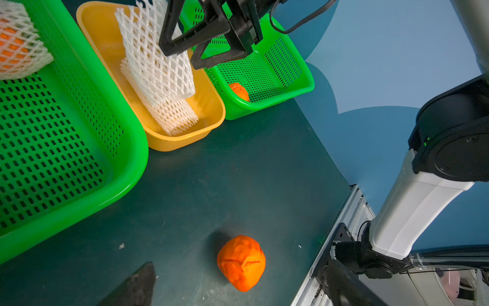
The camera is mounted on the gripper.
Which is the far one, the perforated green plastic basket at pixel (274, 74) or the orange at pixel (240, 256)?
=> The perforated green plastic basket is the farther one.
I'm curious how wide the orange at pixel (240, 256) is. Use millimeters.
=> About 65 millimeters across.
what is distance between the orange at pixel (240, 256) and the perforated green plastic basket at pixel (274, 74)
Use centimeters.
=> The distance is about 51.2 centimeters.
